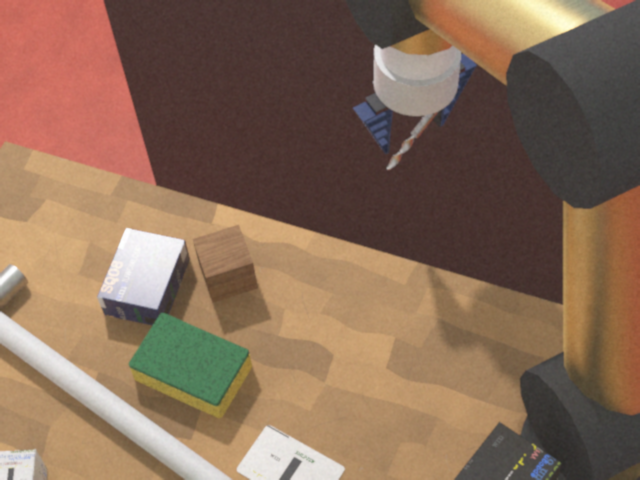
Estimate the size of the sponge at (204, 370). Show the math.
Actual size ≈ 10.2 cm
Edge pixels: (142, 342), (239, 386)
Apparent size = √((239 - 142)² + (386 - 342)²) = 107 px
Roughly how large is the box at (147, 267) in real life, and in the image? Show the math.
Actual size ≈ 9.0 cm
Edge pixels: (127, 319), (160, 235)
Apparent size = √((160 - 127)² + (319 - 235)²) = 90 px
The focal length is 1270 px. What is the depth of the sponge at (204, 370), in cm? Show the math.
Depth = focal length · actual size / apparent size = 1270 · 10.2 / 107 = 121.1 cm
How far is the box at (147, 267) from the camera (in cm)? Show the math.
Depth = focal length · actual size / apparent size = 1270 · 9.0 / 90 = 127.0 cm
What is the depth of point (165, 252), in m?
1.259
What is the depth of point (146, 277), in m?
1.244
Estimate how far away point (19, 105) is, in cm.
222.5
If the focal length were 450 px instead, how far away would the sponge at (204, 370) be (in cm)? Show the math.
Depth = focal length · actual size / apparent size = 450 · 10.2 / 107 = 42.9 cm
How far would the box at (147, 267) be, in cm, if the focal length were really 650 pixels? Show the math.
Depth = focal length · actual size / apparent size = 650 · 9.0 / 90 = 65.0 cm
